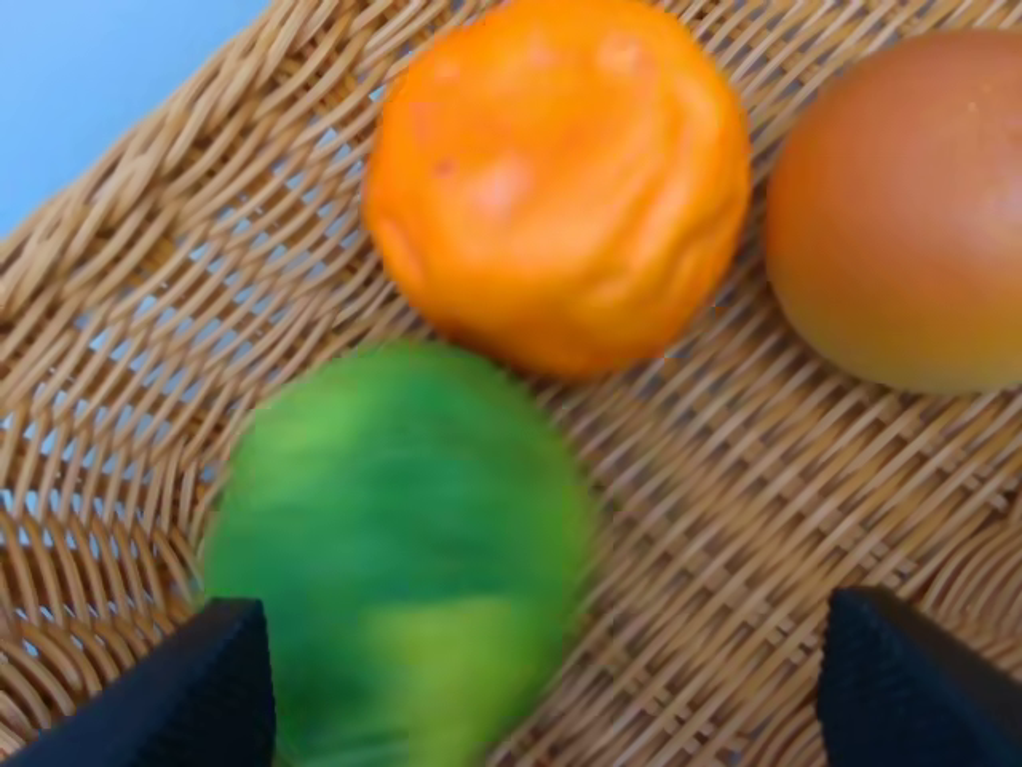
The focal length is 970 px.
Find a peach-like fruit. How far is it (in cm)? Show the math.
Location: (903, 218)
Edge pixels: (892, 47), (892, 387)
Size in the image = 387 − 47 = 340 px
Actual size ≈ 5.8 cm
Depth = focal length × actual size ÷ size in the image = 970 × 5.8 ÷ 340 = 16.5 cm
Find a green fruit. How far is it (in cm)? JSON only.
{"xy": [400, 552], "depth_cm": 13.4}
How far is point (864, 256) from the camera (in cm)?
15.8
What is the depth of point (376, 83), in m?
0.197
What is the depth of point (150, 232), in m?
0.186
